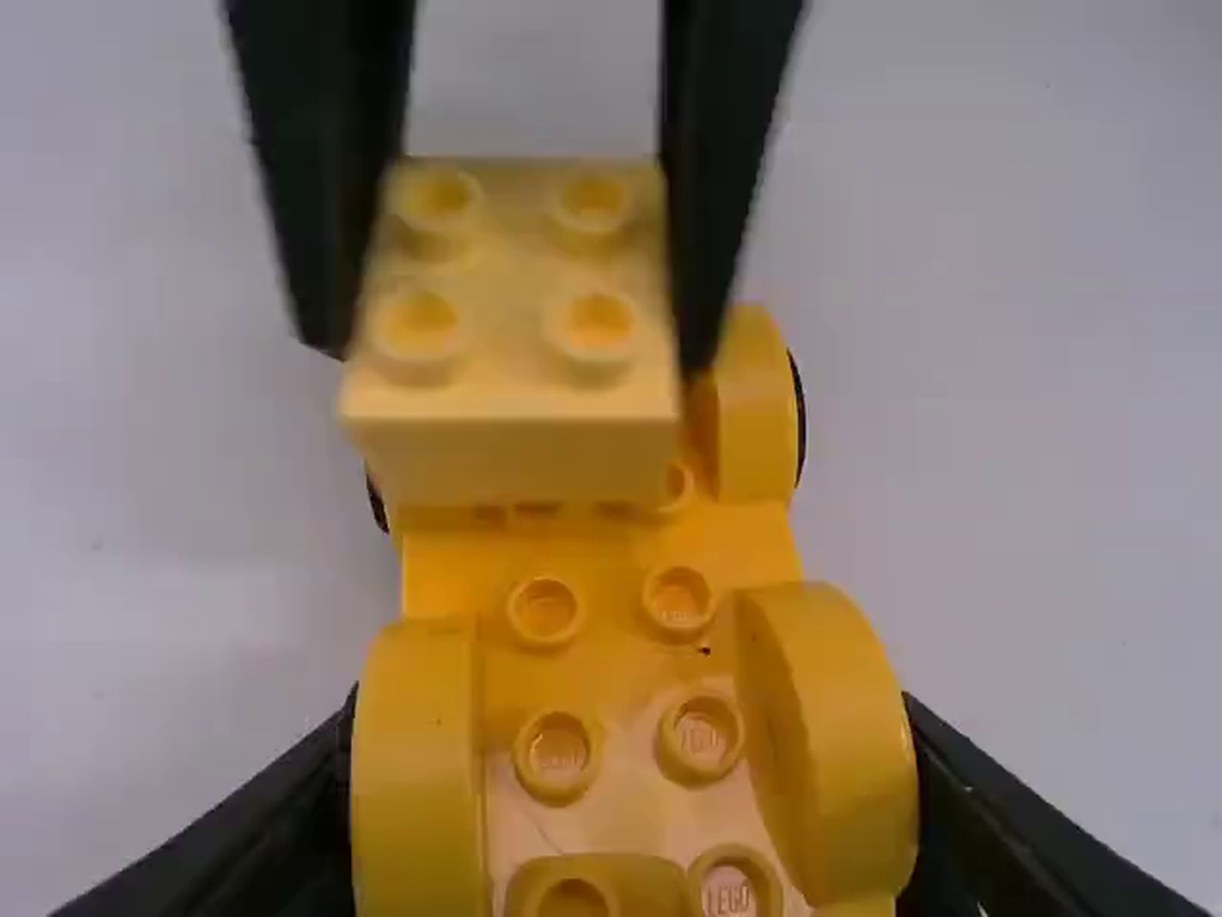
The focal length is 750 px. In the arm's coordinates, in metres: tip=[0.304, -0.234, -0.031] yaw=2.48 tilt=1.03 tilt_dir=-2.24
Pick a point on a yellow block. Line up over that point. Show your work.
Yellow block: at (510, 377)
Where the gripper would land: (631, 736)
Error right in the picture: about -0.013 m
Error up in the picture: about 0.024 m
Picture right, in the arm's axes = (cos(yaw), sin(yaw)) = (cos(2.48), sin(2.48)) = (-0.789, 0.614)
Picture up, in the arm's axes = (-sin(yaw), cos(yaw)) = (-0.614, -0.789)
Move = error right * picture right + error up * picture up = -0.013 * (-0.789, 0.614) + 0.024 * (-0.614, -0.789) = (-0.004, -0.027) m
Target = tip + move = (0.304, -0.234) + (-0.004, -0.027) = (0.300, -0.261) m
Distance to move = sqrt((-0.004)^2 + (-0.027)^2) = 0.027 m
Lined up before moving (within 0.02 m)? 0.027 >= 0.02, so no
